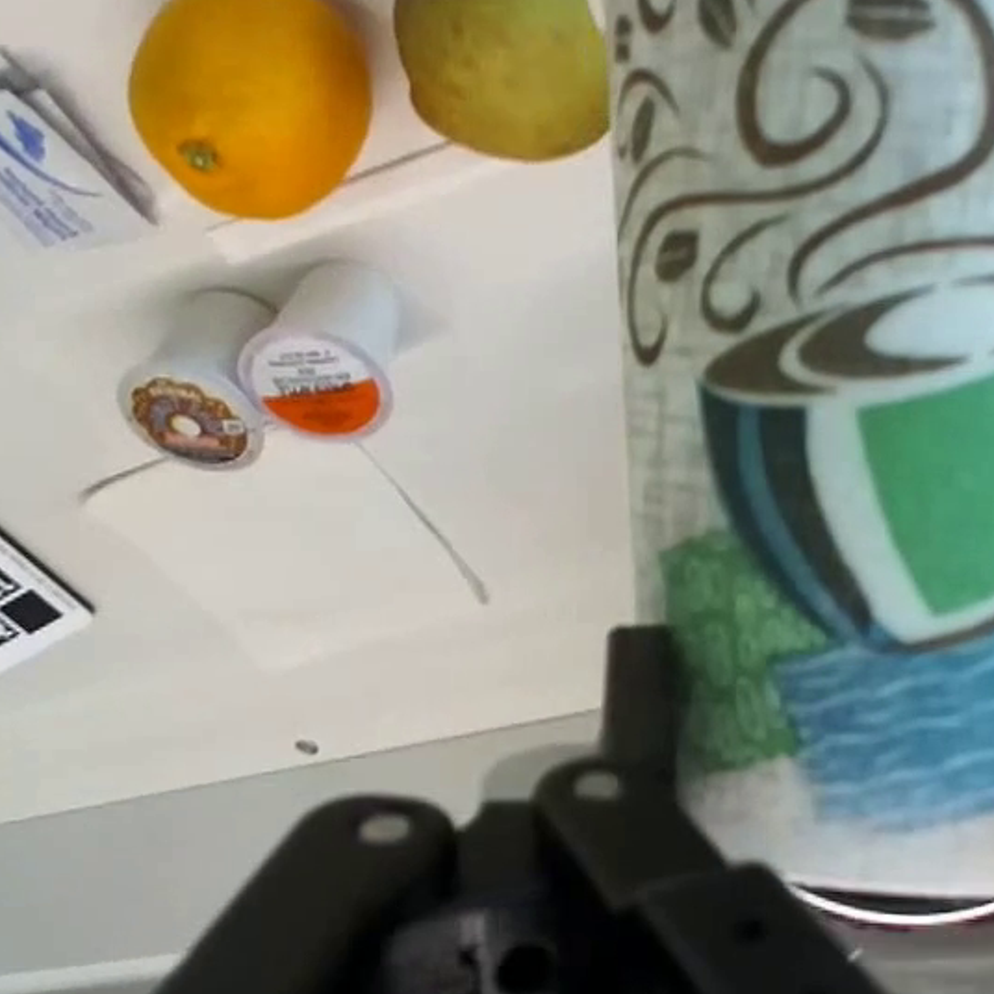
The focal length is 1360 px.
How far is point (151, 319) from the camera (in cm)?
50.1
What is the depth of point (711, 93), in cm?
12.9
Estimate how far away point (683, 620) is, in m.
0.150
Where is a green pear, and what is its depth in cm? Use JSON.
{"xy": [503, 47], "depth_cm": 33.9}
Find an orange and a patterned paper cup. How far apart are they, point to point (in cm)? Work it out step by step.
Orange: at (247, 75), depth ≈ 36.4 cm
Patterned paper cup: at (922, 41), depth ≈ 12.1 cm
Difference across the image ≈ 15.6 cm
Depth difference = 36.4 − 12.1 = 24.3 cm
Straight-line distance = √(difference across the image² + depth difference²) = √(15.6² + 24.3²) = 28.9 cm
